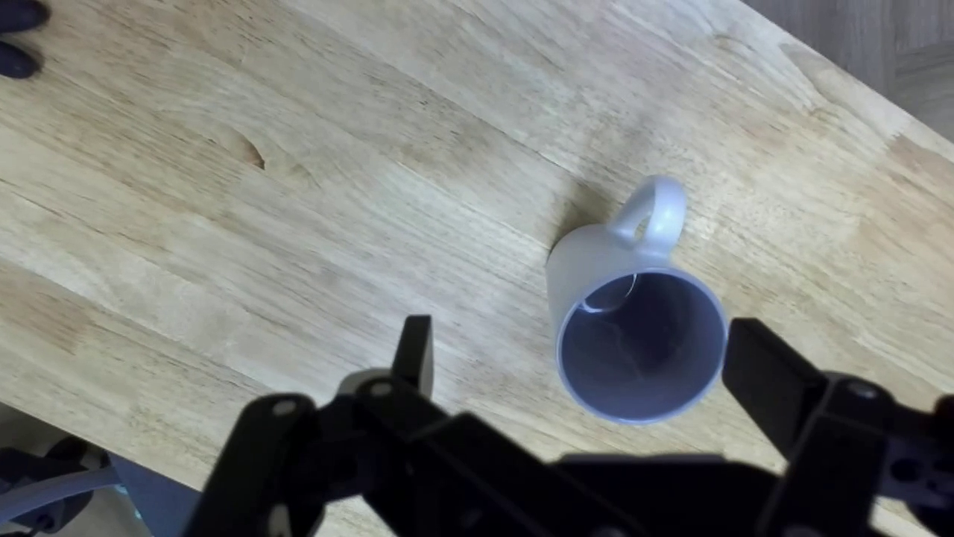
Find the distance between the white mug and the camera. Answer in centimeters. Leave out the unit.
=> 35
